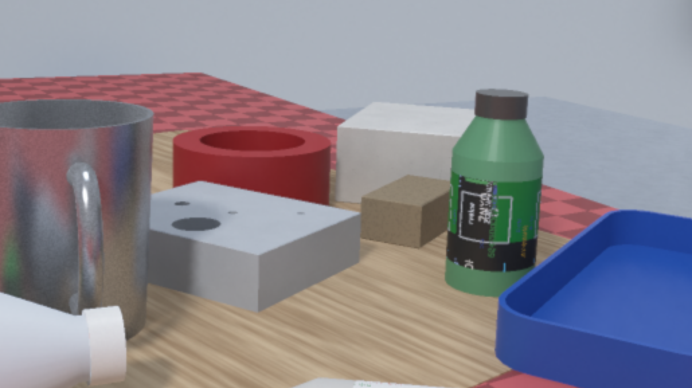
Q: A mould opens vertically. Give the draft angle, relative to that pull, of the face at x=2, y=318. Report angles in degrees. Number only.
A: 50
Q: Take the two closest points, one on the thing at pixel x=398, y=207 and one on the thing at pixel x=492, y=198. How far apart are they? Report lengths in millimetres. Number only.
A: 42
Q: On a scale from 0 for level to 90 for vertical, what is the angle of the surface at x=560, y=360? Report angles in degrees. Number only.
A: 90
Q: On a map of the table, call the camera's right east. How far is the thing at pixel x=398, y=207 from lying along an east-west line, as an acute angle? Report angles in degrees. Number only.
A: 62
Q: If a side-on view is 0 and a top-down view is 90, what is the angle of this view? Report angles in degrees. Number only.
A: 15
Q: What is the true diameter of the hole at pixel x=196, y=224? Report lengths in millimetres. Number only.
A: 27
